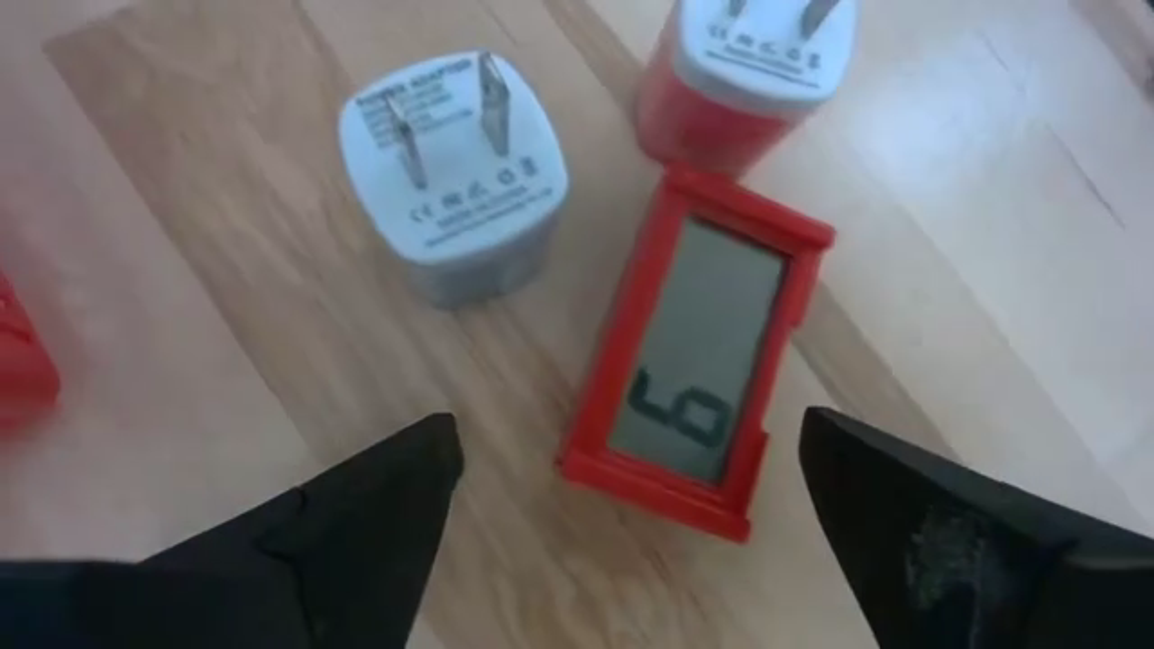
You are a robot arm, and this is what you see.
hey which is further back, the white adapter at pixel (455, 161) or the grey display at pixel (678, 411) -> The grey display is further.
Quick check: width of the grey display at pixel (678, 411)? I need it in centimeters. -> Close to 2.1 centimeters.
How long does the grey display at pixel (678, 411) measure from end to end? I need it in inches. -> Maybe 1.8 inches.
